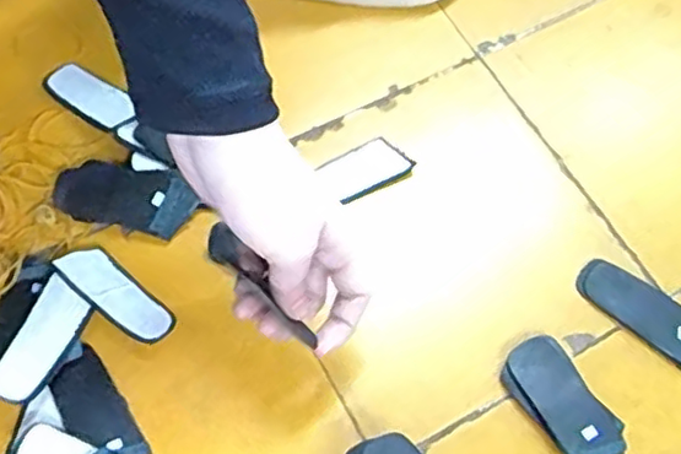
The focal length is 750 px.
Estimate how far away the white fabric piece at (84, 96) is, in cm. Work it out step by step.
Edge pixels: (52, 72), (131, 119)
Real size: about 6.0 cm
Apparent size = sqrt((131 - 52)^2 + (119 - 72)^2) = 92 px
Depth = focal length * real size / apparent size = 750 * 6.0 / 92 = 48.9 cm
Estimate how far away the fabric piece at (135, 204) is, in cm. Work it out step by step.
Edge pixels: (55, 180), (194, 211)
Real size: about 8.6 cm
Apparent size = sqrt((194 - 55)^2 + (211 - 180)^2) = 142 px
Depth = focal length * real size / apparent size = 750 * 8.6 / 142 = 45.4 cm
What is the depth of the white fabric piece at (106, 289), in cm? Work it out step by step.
Edge pixels: (69, 252), (164, 337)
Real size: about 7.3 cm
Apparent size = sqrt((164 - 69)^2 + (337 - 252)^2) = 127 px
Depth = focal length * real size / apparent size = 750 * 7.3 / 127 = 43.1 cm
